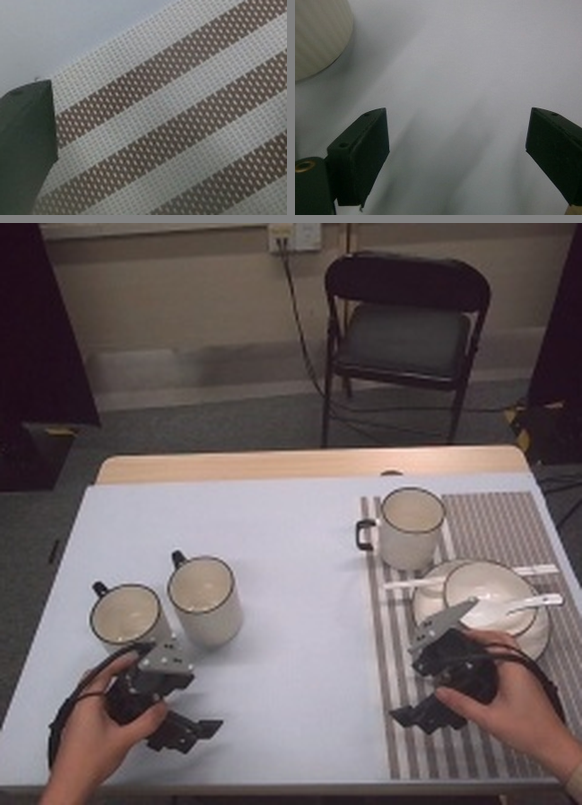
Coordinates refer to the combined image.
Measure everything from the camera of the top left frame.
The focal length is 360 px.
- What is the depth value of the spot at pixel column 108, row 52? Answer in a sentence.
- From the lens, the spot at pixel column 108, row 52 is about 13.2 cm away.
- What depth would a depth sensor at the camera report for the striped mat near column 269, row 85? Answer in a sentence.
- The camera sees the striped mat near column 269, row 85 at a depth of 11.9 cm.
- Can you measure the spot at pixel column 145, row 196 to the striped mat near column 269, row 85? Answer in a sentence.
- The real-world distance between the spot at pixel column 145, row 196 and the striped mat near column 269, row 85 is approximately 5.6 cm.
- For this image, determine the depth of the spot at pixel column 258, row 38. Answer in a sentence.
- In camera coordinates, the spot at pixel column 258, row 38 has a depth of 12.3 cm.
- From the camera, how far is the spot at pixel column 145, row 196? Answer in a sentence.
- Relative to the camera, the spot at pixel column 145, row 196 sits at a depth of 12.3 cm.
